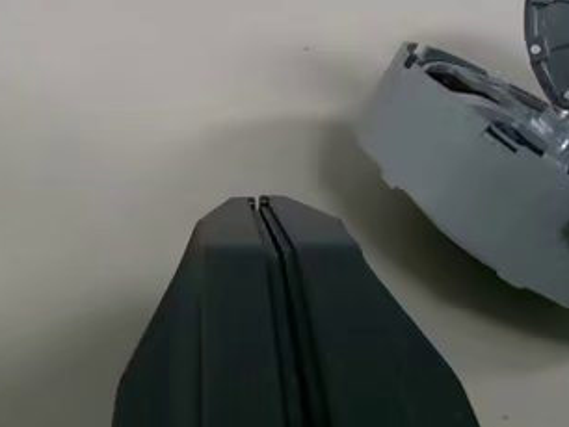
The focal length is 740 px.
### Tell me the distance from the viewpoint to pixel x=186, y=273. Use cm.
That's 7.7cm.

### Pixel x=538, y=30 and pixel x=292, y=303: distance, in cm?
Straight line: 16.5cm.

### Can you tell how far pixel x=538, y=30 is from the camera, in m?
0.209m, roughly.

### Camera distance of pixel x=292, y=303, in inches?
Maybe 2.8in.

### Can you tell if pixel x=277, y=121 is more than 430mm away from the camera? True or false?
False.

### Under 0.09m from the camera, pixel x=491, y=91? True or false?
False.

